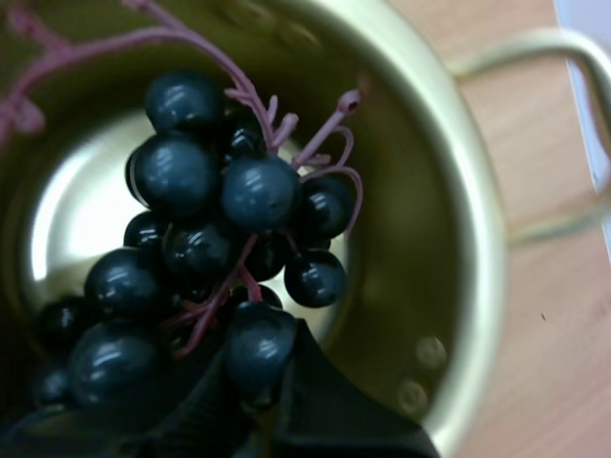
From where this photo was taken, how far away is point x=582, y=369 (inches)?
around 8.3 inches

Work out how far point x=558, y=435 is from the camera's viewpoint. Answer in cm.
around 21.1 centimetres

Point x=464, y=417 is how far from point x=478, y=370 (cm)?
around 1.4 centimetres

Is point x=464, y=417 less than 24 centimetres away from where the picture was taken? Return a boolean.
true

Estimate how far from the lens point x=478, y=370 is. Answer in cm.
around 10.4 centimetres

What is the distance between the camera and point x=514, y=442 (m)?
around 0.203 metres

